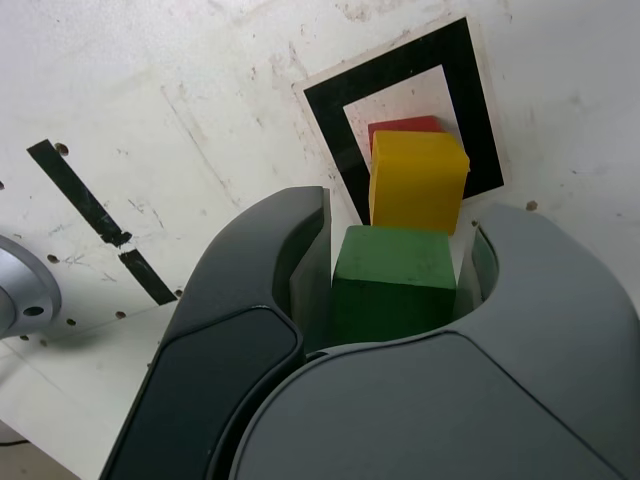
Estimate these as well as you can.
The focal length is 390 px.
I need to know which of the yellow cube at (418, 181) and the spot at pixel (180, 71) is farther from the camera.
The spot at pixel (180, 71).
Give me the range from the camera to the spot at pixel (389, 141).
0.20 meters.
Guess how far the spot at pixel (564, 147) is from the lens.
0.25 meters.
How far off is the spot at pixel (156, 46) from whoever took this picture?
0.23 meters.
How far is the spot at pixel (401, 61) from where the picture was taken?
0.23 meters.
If I'm looking through this camera, how far away is the spot at pixel (586, 22)?
0.21 meters.
